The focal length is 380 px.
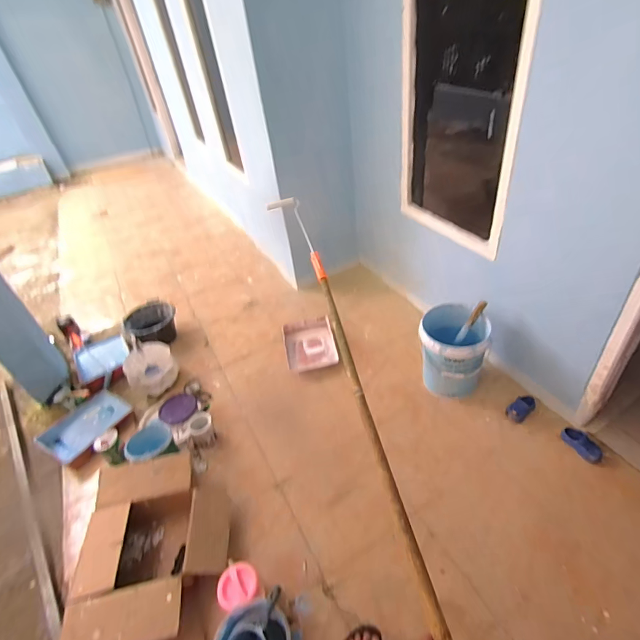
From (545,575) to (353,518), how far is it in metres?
0.687

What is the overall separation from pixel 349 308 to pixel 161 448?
1335 mm

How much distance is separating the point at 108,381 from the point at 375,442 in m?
1.946

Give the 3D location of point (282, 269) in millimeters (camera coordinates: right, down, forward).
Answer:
(-261, -363, 2762)

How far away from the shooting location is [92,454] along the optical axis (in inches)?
71.67

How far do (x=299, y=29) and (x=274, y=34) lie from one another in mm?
143

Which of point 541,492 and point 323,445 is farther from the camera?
point 323,445

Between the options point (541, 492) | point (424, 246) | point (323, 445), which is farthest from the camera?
point (424, 246)

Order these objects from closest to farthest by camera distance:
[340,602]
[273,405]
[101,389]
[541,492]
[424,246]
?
[340,602]
[541,492]
[273,405]
[101,389]
[424,246]

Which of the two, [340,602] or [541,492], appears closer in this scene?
[340,602]

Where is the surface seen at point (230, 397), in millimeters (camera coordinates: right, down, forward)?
(-474, 412, 2109)

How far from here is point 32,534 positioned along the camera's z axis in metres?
1.637

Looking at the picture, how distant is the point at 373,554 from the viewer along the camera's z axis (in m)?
1.424

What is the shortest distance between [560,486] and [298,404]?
3.874ft

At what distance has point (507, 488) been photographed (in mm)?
1508

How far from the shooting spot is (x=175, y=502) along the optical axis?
161.2cm

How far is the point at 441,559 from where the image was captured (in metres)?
1.335

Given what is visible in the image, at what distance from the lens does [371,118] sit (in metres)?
2.356

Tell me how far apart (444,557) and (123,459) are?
1377 mm

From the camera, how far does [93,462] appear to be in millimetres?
1807

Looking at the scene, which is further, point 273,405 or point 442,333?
point 273,405

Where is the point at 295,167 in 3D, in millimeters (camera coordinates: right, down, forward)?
(-149, -952, 2394)

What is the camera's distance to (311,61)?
2103 mm
